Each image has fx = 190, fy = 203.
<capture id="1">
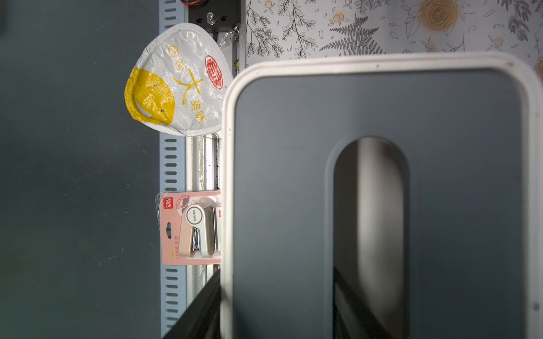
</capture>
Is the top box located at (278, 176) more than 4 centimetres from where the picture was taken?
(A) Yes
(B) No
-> A
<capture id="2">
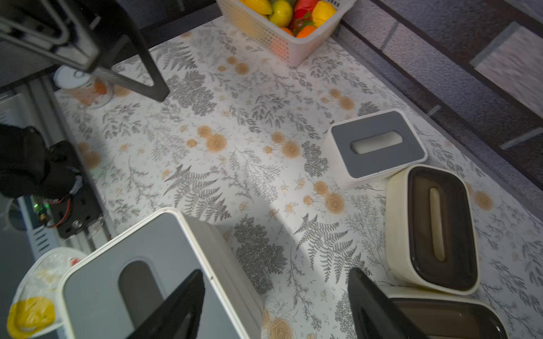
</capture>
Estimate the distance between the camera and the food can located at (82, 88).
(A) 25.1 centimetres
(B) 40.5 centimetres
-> B
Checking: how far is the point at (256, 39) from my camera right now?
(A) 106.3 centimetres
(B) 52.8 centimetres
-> B
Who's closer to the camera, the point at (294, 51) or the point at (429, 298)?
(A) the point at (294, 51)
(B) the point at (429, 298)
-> B
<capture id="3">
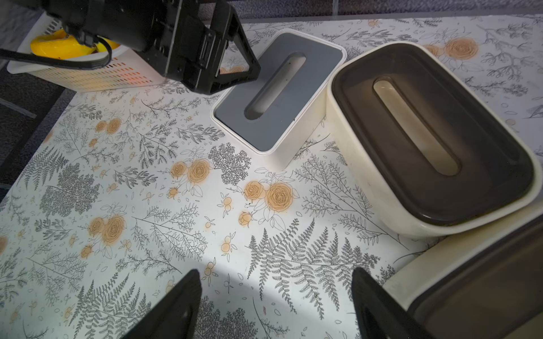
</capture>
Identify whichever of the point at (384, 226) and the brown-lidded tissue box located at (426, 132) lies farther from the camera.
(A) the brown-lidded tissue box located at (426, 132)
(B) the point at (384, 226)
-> B
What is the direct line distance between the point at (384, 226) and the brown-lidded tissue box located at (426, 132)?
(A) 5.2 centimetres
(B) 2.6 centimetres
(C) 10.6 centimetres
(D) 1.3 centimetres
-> C
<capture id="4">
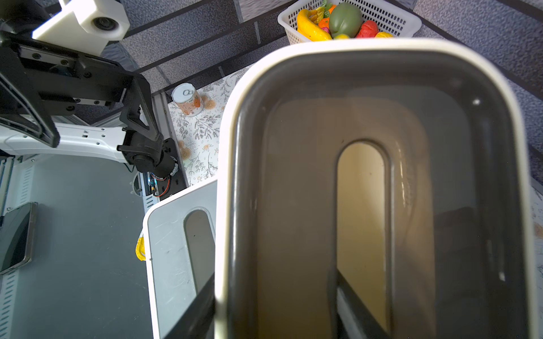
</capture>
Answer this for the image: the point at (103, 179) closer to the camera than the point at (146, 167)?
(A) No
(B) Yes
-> A
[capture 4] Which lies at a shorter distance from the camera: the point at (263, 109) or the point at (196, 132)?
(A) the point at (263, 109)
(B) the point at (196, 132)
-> A
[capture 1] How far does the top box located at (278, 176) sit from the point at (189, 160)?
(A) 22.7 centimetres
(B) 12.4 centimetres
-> A
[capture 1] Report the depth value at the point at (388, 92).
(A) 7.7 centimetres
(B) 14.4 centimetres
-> A
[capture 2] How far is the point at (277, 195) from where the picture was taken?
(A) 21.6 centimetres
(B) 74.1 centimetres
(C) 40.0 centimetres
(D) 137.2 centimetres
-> C
